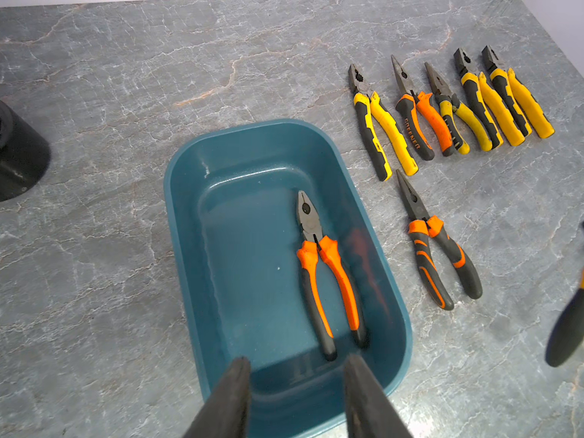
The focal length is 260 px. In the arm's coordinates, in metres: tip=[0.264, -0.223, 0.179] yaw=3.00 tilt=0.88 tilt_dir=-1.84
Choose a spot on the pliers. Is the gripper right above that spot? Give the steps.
Pliers: pixel (307, 216)
Where the gripper would land: (266, 353)
Offset right in the image: about 0.041 m
Offset up in the image: about 0.131 m
Image right, in the arm's axes = (cos(yaw), sin(yaw)) = (cos(3.00), sin(3.00)) = (-0.990, 0.141)
Image up, in the arm's axes = (-sin(yaw), cos(yaw)) = (-0.141, -0.990)
Move = offset right * image right + offset up * image up = 0.041 * (-0.990, 0.141) + 0.131 * (-0.141, -0.990) = (-0.059, -0.124) m
Goal = tip + move = (0.264, -0.223) + (-0.059, -0.124) = (0.205, -0.347) m
Distance to move = sqrt((-0.059)^2 + (-0.124)^2) = 0.137 m
Lined up (within 0.02 m)? 0.137 >= 0.02, so no
